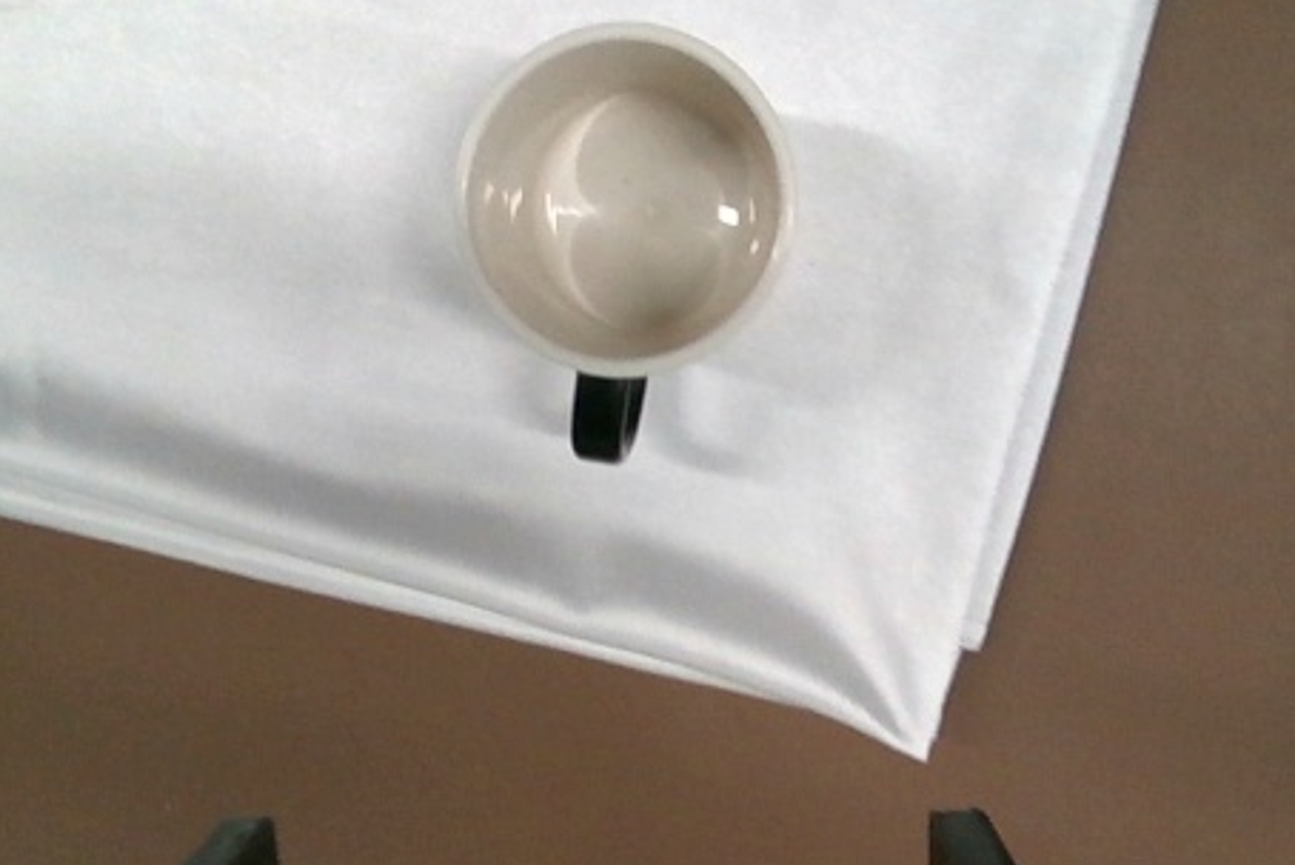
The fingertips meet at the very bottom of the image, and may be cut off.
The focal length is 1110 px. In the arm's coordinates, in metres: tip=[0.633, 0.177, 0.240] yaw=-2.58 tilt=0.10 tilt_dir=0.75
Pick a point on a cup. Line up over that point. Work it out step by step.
Cup: pixel (626, 167)
Going straight down, the gripper lands at: (707, 507)
Offset right in the picture ≈ -0.028 m
Offset up in the picture ≈ 0.119 m
Picture right, in the arm's axes = (cos(yaw), sin(yaw)) = (cos(-2.58), sin(-2.58)) = (-0.846, -0.533)
Picture up, in the arm's axes = (-sin(yaw), cos(yaw)) = (0.533, -0.846)
Move = offset right · picture right + offset up · picture up = -0.028 · (-0.846, -0.533) + 0.119 · (0.533, -0.846) = (0.087, -0.086) m
Target = tip + move = (0.633, 0.177) + (0.087, -0.086) = (0.720, 0.091) m
Length of the move = √(0.087² + (-0.086)²) = 0.122 m
Lined up to begin with (within 0.02 m)? 0.122 ≥ 0.02, so no
